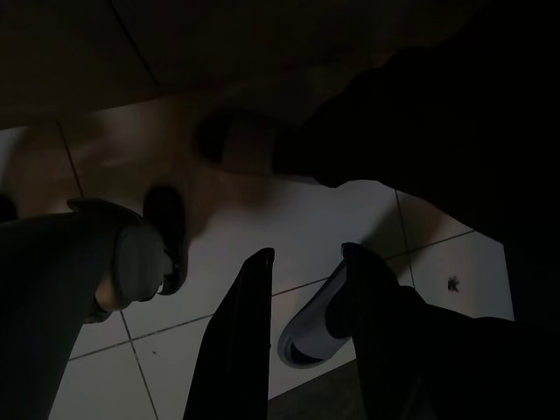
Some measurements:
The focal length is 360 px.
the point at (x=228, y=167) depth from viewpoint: 0.590 m
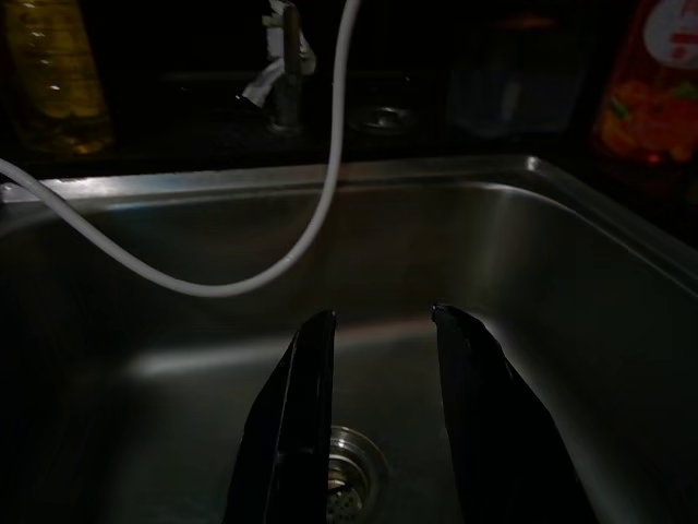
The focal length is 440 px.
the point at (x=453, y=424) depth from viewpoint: 0.087 m
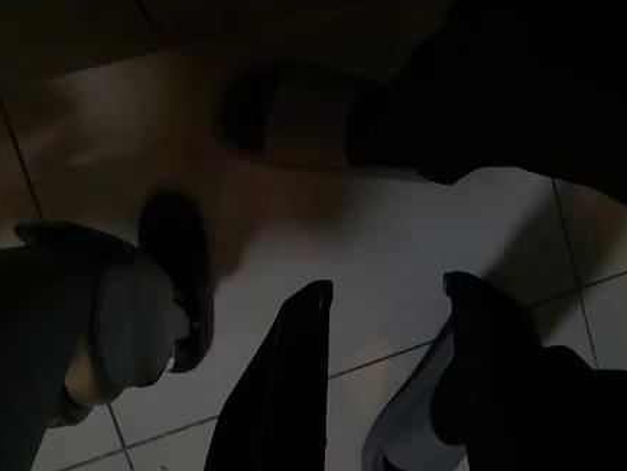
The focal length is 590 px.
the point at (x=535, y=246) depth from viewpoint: 0.657 m
